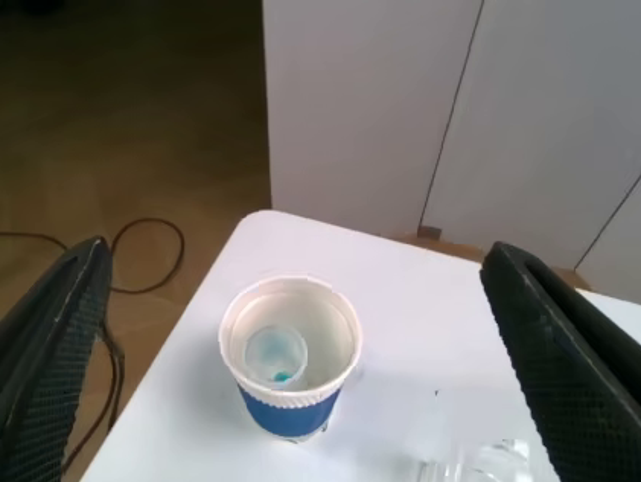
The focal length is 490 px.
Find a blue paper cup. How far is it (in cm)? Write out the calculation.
Position in the image: (291, 374)
Edge pixels: (222, 319), (342, 381)
Apparent size = √((342 - 222)² + (381 - 319)²) = 135 px
Real size ≈ 7.4 cm
Depth = focal length × real size / apparent size = 490 × 7.4 / 135 = 26.9 cm
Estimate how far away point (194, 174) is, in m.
1.693
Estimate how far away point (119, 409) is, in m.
1.174
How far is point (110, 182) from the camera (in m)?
1.702
